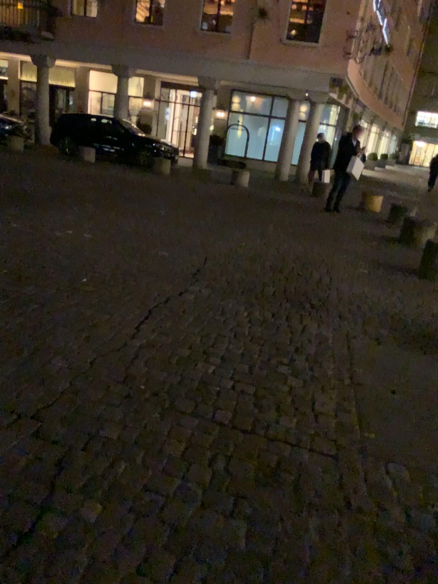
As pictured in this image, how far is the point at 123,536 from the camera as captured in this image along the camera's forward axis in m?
1.45

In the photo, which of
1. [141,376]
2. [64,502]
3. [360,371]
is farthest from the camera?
[360,371]

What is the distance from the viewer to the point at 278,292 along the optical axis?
404 centimetres

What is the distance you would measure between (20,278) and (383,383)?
8.24 ft

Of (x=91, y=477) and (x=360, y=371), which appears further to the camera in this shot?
(x=360, y=371)

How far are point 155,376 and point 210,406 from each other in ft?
1.12

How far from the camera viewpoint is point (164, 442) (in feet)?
6.24

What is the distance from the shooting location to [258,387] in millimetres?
2445

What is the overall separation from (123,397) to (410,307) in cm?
297

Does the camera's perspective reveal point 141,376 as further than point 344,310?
No

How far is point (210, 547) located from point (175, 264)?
3.09 metres

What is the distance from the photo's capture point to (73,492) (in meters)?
1.57

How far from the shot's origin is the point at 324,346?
3088mm

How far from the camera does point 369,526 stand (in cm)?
164

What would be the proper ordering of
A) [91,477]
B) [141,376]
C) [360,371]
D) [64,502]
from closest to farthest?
1. [64,502]
2. [91,477]
3. [141,376]
4. [360,371]

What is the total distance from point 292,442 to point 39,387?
3.71 feet

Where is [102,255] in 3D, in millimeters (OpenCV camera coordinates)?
(-1027, -268, 4277)

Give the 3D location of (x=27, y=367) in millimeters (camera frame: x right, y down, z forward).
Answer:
(-903, 387, 2277)

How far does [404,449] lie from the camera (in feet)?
6.97

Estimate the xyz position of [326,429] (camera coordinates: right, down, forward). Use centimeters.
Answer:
(49, 65, 218)

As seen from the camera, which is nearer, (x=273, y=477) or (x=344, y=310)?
(x=273, y=477)

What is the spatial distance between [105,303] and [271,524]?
6.53 feet

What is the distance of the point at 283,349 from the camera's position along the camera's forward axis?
2947mm
